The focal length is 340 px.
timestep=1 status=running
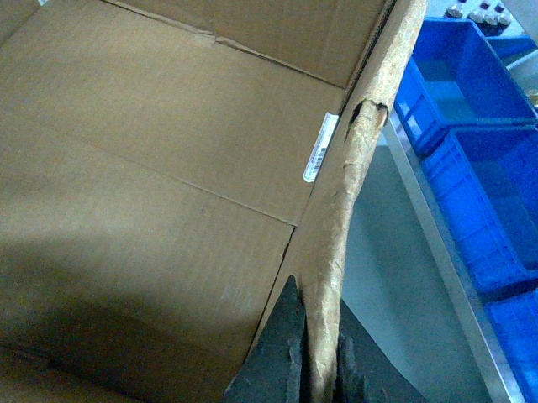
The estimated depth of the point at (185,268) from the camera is 9.7 inches.
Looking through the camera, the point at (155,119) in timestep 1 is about 11.4 inches away.
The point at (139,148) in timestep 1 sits 11.0 inches from the camera.
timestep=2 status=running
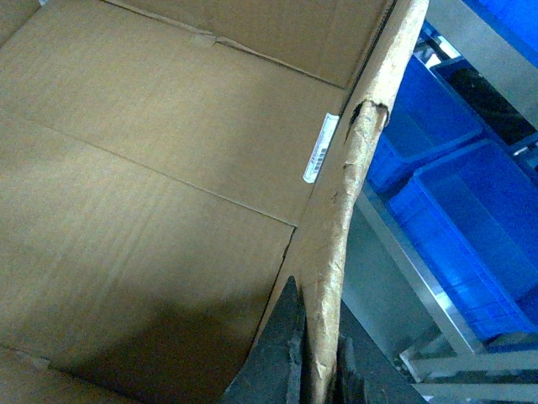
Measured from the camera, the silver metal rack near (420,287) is 31.9 inches away.
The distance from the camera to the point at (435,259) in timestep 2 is 31.6 inches.
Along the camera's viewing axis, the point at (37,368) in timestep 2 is 8.5 inches out.
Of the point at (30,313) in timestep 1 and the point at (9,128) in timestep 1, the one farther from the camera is the point at (9,128) in timestep 1.
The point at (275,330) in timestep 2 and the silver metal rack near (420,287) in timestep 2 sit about 32.8 inches from each other.
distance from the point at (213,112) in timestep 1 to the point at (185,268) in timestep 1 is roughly 5.5 inches
